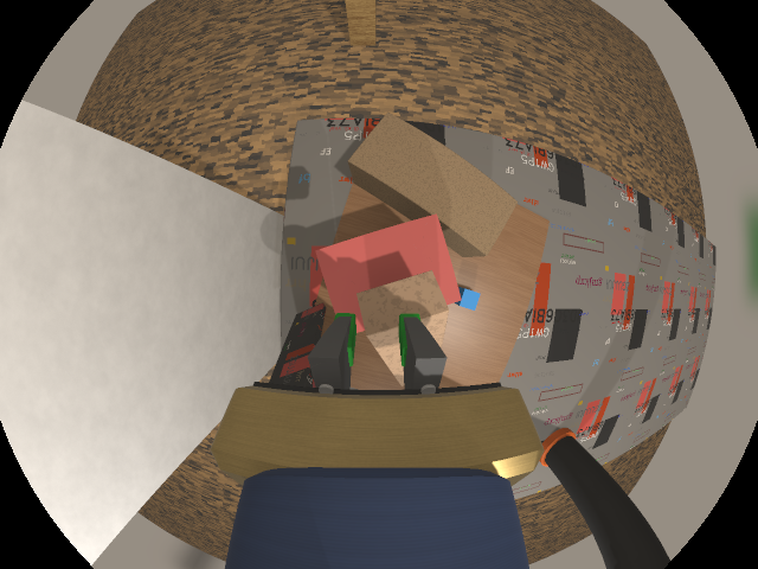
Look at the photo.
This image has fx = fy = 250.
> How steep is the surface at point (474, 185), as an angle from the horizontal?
0°
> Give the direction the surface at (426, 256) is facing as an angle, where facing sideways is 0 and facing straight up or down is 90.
90°
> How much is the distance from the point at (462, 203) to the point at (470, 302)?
12.6 cm
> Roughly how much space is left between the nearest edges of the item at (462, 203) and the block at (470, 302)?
3.9 cm
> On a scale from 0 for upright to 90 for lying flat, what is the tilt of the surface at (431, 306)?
53°
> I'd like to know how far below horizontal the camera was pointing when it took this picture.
85°
